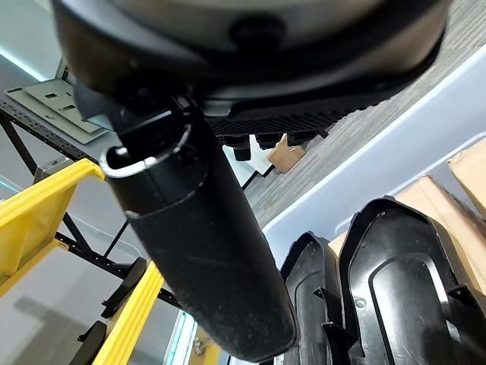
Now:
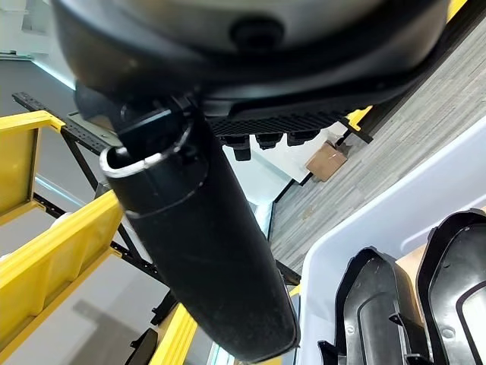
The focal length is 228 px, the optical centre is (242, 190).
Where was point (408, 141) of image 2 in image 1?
[357, 137]
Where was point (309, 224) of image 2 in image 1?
[269, 214]
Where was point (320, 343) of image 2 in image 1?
hidden
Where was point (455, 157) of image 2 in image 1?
[380, 149]
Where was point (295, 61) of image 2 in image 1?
on the gripper
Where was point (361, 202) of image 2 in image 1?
hidden
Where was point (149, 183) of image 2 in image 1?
on the gripper
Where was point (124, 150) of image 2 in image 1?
on the gripper
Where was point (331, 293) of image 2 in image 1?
hidden
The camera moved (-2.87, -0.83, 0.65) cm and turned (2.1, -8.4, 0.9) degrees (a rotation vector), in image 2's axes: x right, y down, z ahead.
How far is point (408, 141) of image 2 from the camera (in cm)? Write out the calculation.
Match in image 1: (357, 137)
Lens distortion: small
Corrected for the turn = (357, 137) rotated by (-2.1, 8.4, -0.9) degrees = (401, 139)
Shift in x = 401 - 408 = -7 px, too small to triangulate
Estimated depth: about 109.4 cm
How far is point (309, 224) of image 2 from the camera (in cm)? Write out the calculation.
Match in image 1: (269, 214)
Lens distortion: small
Corrected for the turn = (269, 214) rotated by (-2.1, 8.4, -0.9) degrees = (304, 223)
Shift in x = 304 - 309 = -5 px, too small to triangulate
Estimated depth: about 148.2 cm
